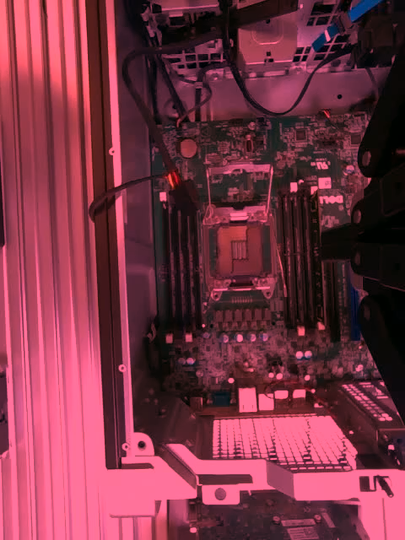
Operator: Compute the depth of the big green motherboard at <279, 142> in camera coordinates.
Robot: ~35.4 centimeters
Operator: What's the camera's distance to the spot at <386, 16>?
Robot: ~28.0 centimeters
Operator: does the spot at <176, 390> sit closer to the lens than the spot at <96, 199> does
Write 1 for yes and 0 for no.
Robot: 0
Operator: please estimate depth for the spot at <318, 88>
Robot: ~36.5 centimeters
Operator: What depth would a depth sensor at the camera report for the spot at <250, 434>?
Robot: ~28.3 centimeters
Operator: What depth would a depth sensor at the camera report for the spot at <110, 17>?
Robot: ~21.0 centimeters
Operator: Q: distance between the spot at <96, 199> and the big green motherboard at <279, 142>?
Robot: ~22.9 centimeters
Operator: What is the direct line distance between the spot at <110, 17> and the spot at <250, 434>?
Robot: ~32.7 centimeters
